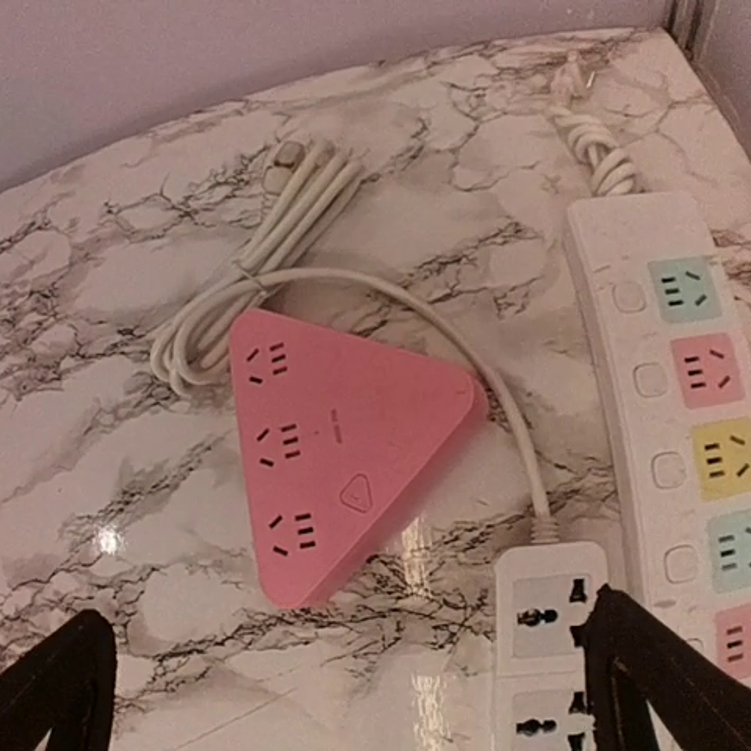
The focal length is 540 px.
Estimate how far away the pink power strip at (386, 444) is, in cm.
25.1
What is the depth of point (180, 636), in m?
0.261
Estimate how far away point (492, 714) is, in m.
0.212
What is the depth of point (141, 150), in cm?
39.8
